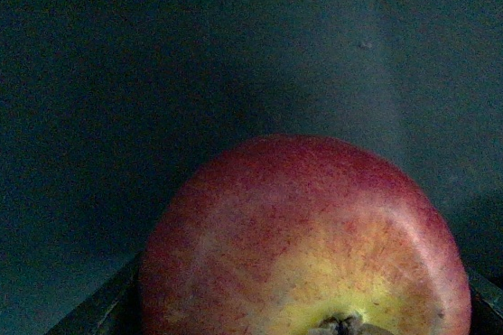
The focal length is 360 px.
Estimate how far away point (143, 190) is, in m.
0.14
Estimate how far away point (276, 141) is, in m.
0.07
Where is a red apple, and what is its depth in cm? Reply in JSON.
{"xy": [305, 270], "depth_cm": 6.2}
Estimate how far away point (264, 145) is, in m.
0.07
